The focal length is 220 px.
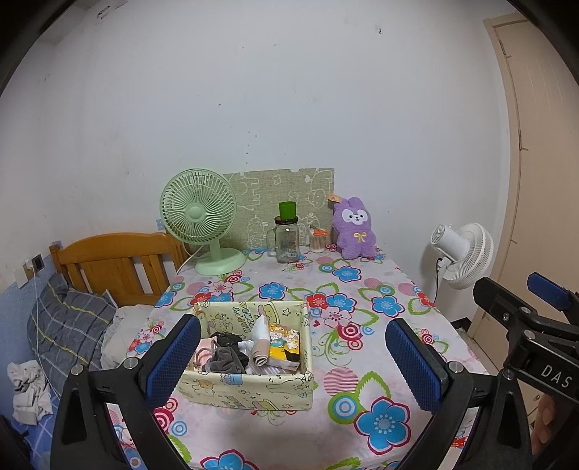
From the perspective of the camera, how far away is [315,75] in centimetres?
58.1

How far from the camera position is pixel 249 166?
71.1 cm

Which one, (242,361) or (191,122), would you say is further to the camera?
(191,122)

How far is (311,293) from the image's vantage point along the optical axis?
0.546 m

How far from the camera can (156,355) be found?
0.238ft

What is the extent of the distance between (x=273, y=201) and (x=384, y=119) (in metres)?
0.517

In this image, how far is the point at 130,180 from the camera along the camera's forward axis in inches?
26.37

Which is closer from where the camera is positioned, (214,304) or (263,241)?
(214,304)

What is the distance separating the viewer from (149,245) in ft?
2.455

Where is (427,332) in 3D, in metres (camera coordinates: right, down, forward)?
(0.280, 0.165, 0.377)

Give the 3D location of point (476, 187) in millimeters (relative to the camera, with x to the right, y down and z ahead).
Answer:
(902, -321, 771)

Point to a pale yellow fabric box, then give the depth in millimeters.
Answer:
[250,387], 234 millimeters

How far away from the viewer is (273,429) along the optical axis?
0.777 ft

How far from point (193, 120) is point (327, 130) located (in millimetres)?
470

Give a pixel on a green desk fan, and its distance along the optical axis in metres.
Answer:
(203,221), 0.543 metres

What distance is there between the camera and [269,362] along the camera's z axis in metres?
0.291

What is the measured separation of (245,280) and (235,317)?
26.0 centimetres

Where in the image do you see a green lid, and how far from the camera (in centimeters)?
(287, 210), 64.9 centimeters

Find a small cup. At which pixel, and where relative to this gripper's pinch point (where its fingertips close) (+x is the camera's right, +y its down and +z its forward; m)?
(317, 241), offset (0.089, -0.072, 0.620)

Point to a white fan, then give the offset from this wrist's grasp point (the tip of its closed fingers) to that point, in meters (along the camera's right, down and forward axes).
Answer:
[463, 253], offset (0.674, -0.032, 0.553)

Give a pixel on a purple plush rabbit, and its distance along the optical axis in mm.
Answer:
[354, 229], 698 mm

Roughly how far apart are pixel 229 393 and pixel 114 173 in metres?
0.908

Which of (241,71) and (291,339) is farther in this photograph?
(241,71)
